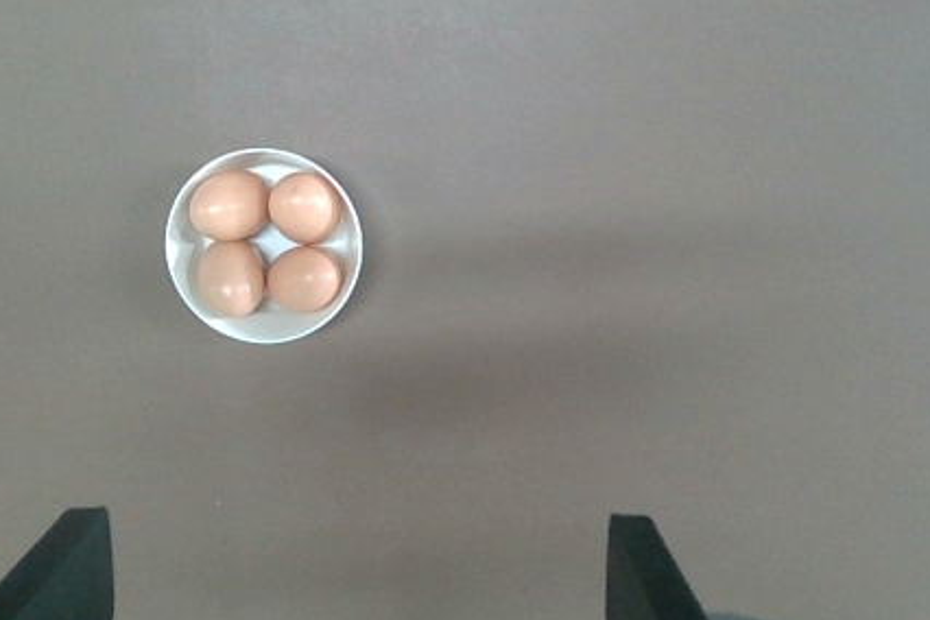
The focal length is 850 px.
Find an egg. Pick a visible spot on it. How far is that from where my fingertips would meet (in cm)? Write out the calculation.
Where the fingertips would meet: at (368, 533), depth ≈ 16.4 cm
Egg: at (228, 210), depth ≈ 50.4 cm
Forward = object depth - fingertip depth = 50.4 - 16.4 = 34.0 cm
Right of the fingertips ≈ -10.6 cm
Down from the fingertips ≈ -6.9 cm
Distance = √(forward² + right² + down²) = √(34.0² + (-10.6)² + (-6.9)²) = 36.3 cm
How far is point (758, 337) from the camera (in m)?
0.56
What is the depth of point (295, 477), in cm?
57.8
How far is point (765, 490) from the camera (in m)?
0.58
